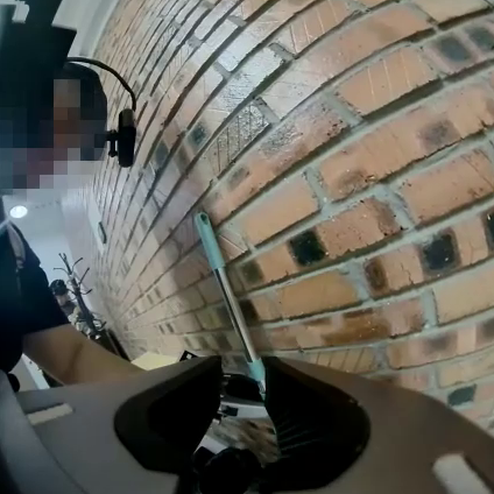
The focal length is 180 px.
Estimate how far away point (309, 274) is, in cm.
22.2
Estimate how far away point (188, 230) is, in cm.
33.5
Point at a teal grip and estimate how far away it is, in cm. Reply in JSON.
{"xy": [202, 220], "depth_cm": 28.9}
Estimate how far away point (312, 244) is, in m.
0.205
